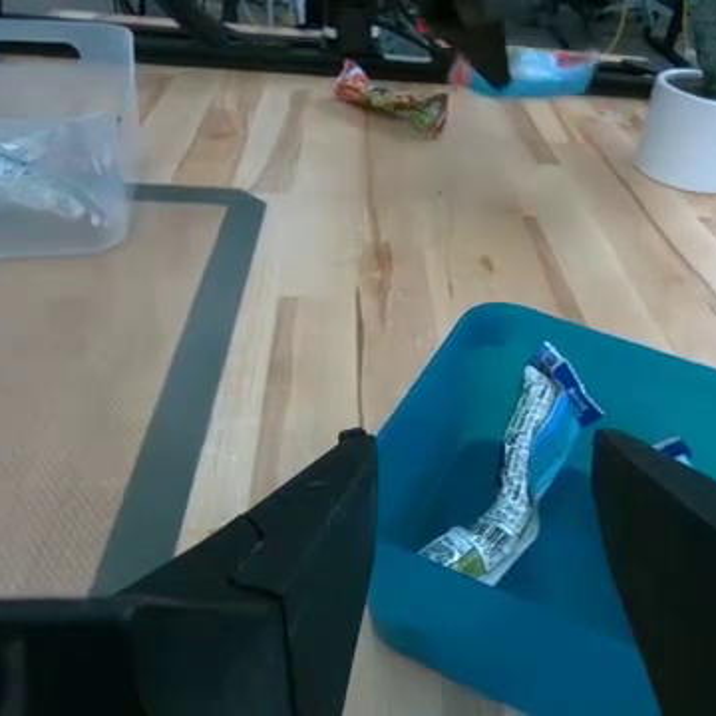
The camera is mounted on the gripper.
how far left right up down to get on the teal bin at [528, 637]
(in centimeters) Right by 1.4 cm; down by 7.7 cm.
What is the forward (approach-axis) distance from the jaw tips to the teal bin at [528, 637]? (in centimeters) 4.1 cm.
